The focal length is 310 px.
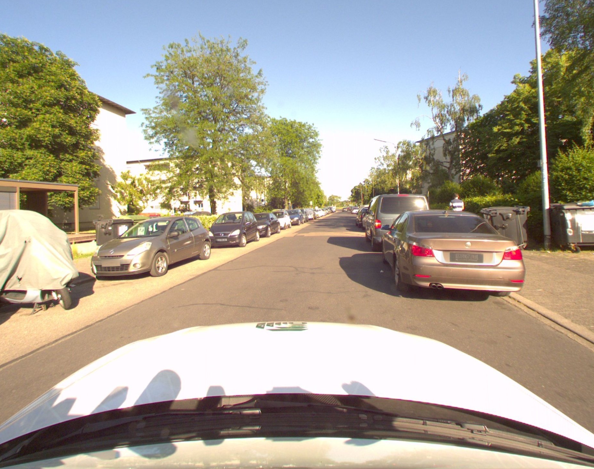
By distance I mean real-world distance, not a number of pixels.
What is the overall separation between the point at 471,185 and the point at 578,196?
8653 millimetres

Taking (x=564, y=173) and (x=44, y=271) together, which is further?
(x=564, y=173)

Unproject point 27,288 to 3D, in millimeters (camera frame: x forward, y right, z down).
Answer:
(4942, -4441, 876)

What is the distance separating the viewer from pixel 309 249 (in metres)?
11.5

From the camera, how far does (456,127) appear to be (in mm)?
31162

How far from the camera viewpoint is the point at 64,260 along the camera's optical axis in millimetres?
5026

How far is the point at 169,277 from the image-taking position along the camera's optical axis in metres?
7.58

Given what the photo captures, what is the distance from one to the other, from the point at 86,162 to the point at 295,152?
47595 millimetres

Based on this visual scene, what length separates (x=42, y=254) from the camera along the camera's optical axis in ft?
15.9

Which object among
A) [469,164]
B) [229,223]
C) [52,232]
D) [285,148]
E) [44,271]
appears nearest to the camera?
[44,271]

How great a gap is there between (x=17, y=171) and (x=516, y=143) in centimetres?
4850

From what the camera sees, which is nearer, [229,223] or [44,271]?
[44,271]

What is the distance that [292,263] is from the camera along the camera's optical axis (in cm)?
867

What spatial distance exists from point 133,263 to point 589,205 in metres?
11.6

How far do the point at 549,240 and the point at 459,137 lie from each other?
2578 centimetres

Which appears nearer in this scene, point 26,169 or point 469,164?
point 26,169

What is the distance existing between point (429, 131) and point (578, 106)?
70.3ft

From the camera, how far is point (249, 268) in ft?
26.8

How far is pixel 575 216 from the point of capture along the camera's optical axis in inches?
345

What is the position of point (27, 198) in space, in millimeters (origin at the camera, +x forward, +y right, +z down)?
(16687, -15412, -1977)

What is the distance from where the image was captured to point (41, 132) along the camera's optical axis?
17713mm

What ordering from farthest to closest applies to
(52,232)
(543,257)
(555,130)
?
1. (555,130)
2. (543,257)
3. (52,232)

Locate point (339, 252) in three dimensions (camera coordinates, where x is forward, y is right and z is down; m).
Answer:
(10.73, 1.37, 0.56)
